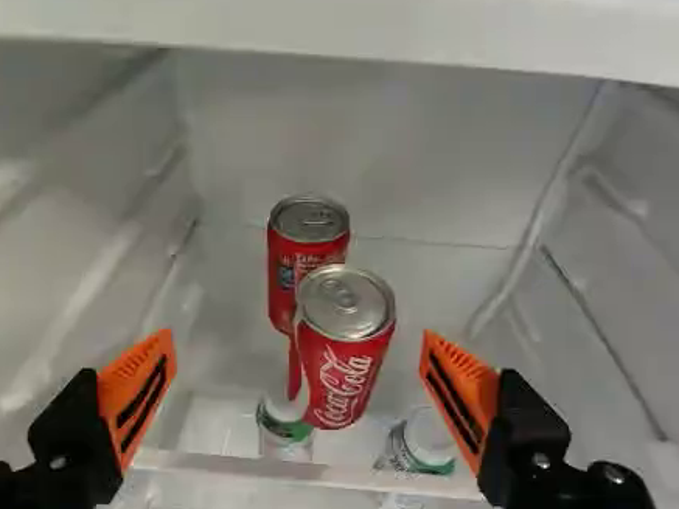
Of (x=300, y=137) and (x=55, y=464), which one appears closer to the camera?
(x=55, y=464)

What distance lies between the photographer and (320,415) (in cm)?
23.1

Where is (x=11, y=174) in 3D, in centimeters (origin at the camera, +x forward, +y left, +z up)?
(15.0, 14.5, 3.6)

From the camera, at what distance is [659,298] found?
288 millimetres

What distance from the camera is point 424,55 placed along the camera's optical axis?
81 mm

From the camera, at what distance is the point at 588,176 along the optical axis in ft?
1.214

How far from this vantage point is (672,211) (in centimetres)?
28.9

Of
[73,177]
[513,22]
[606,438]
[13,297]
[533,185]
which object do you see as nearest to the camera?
[513,22]

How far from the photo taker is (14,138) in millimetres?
150

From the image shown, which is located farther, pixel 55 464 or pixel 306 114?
pixel 306 114

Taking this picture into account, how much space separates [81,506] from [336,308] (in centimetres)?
13.3

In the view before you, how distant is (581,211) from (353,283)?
0.918 feet

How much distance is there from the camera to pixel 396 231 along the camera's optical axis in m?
0.433

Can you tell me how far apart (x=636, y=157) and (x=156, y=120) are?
0.390 m

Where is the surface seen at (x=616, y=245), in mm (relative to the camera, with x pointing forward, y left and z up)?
(334, -230, 6)

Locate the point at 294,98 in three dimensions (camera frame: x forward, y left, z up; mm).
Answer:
(345, 42, 143)

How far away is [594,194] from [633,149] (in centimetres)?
4.7

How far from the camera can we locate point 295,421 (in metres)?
0.290

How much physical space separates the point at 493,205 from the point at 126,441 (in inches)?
15.44

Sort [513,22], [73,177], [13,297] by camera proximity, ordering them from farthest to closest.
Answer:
[73,177]
[13,297]
[513,22]

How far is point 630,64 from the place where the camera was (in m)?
0.083

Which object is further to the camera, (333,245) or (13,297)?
(333,245)
